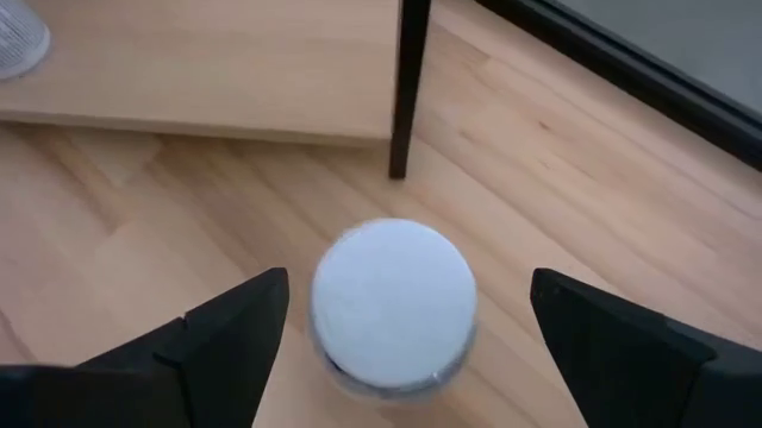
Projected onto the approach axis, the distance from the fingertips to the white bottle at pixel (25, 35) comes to 0.154 meters.
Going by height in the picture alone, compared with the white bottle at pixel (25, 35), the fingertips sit lower.
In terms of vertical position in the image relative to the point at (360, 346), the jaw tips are further up.
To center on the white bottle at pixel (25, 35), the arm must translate left.
